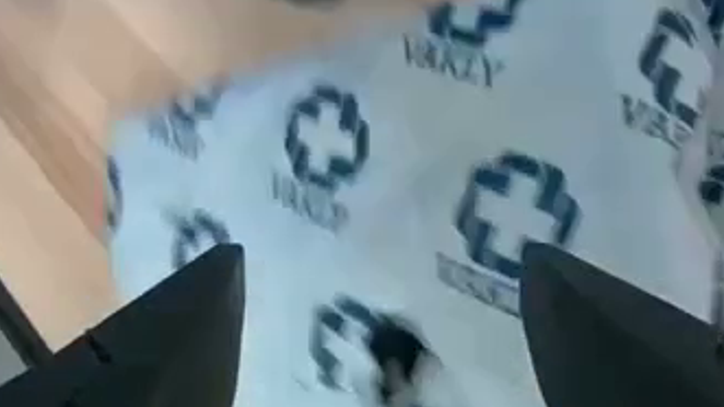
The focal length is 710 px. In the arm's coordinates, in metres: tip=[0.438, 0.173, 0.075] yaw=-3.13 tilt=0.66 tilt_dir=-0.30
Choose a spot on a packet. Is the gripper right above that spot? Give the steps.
Packet: pixel (466, 228)
Spot straight below the gripper: (555, 206)
Error right in the image ≈ -0.022 m
Error up in the image ≈ -0.009 m
Image right, in the arm's axes = (cos(yaw), sin(yaw)) = (cos(-3.13), sin(-3.13)) = (-1.000, -0.012)
Image up, in the arm's axes = (-sin(yaw), cos(yaw)) = (0.012, -1.000)
Move = error right * image right + error up * image up = -0.022 * (-1.000, -0.012) + (-0.009) * (0.012, -1.000) = (0.022, 0.009) m
Goal = tip + move = (0.438, 0.173) + (0.022, 0.009) = (0.460, 0.182) m
Length of the move = sqrt(0.022^2 + 0.009^2) = 0.024 m
Lined up (within 0.02 m)? 0.024 >= 0.02, so no
